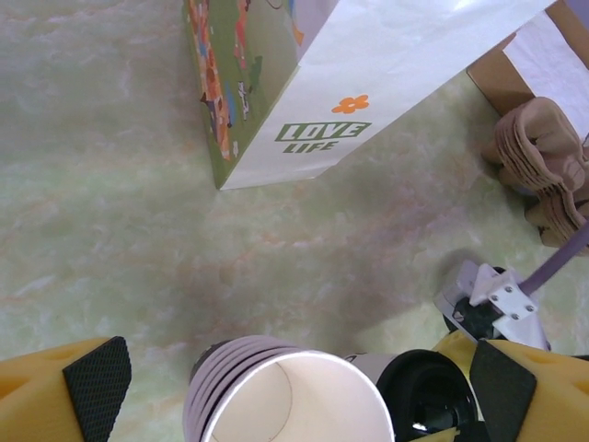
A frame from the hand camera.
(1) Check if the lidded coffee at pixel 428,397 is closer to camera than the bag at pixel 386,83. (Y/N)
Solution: N
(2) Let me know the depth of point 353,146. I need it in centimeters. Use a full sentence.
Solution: In this image, the depth of point 353,146 is roughly 31.9 cm.
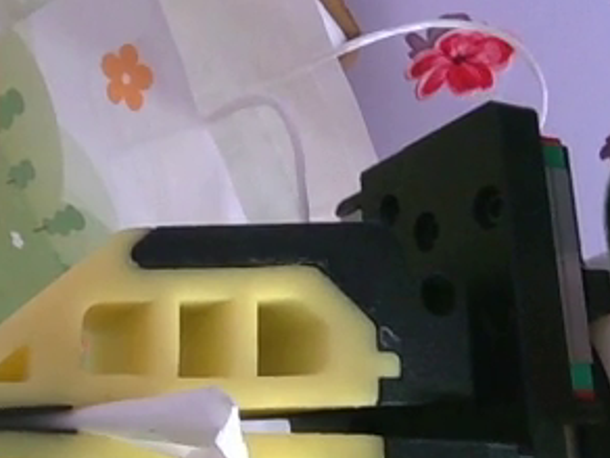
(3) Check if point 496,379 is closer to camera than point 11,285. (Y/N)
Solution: Y
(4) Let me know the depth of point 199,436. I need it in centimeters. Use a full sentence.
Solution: In this image, the depth of point 199,436 is roughly 10.0 cm.
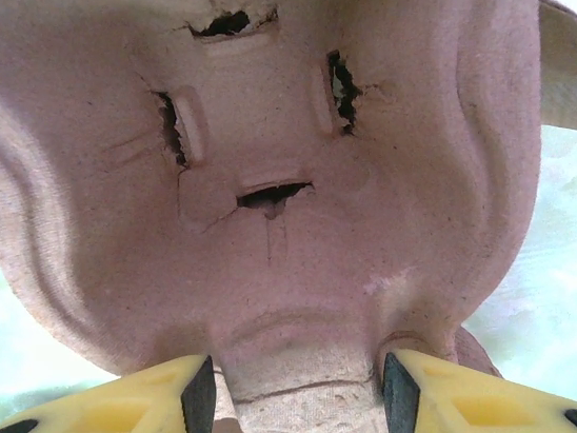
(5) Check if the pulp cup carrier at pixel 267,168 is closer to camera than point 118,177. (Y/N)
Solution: N
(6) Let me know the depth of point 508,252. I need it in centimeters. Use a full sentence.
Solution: In this image, the depth of point 508,252 is roughly 7.7 cm.
